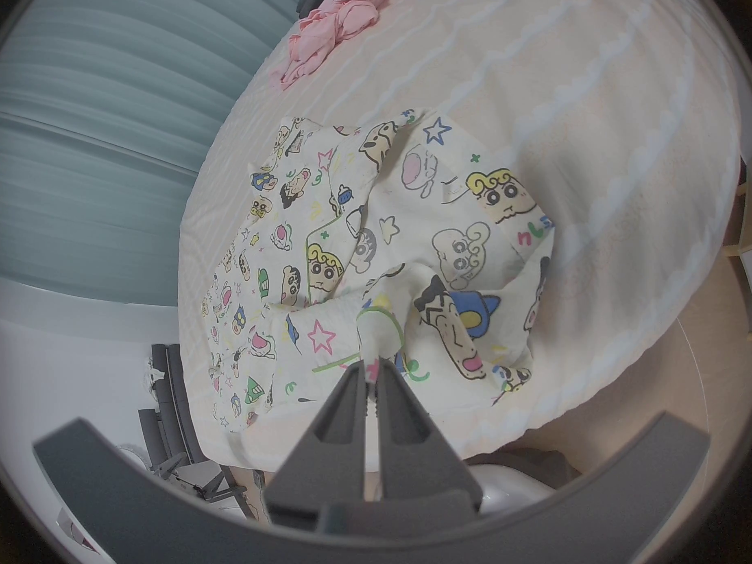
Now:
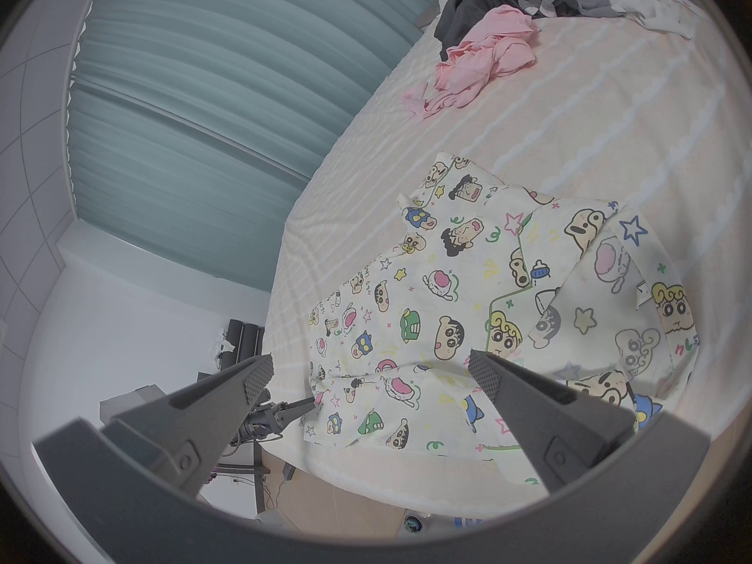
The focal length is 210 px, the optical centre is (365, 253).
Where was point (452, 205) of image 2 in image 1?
[287, 162]
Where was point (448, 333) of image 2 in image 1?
[290, 281]
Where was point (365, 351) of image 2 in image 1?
[242, 324]
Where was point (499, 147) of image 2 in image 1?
[330, 100]
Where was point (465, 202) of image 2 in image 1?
[294, 155]
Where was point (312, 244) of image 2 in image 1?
[199, 238]
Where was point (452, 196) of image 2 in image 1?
[287, 153]
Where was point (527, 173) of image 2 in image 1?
[348, 115]
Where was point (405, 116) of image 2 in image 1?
[270, 92]
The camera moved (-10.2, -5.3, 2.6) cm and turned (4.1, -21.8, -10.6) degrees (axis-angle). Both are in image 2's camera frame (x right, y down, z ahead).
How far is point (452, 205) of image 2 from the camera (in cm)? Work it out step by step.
Same point in image 1: (287, 162)
Lens distortion: too large to triangulate
Depth by eye ≈ 28.7 cm
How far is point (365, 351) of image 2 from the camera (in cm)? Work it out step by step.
Same point in image 1: (242, 324)
Lens distortion: too large to triangulate
Depth by eye ≈ 34.9 cm
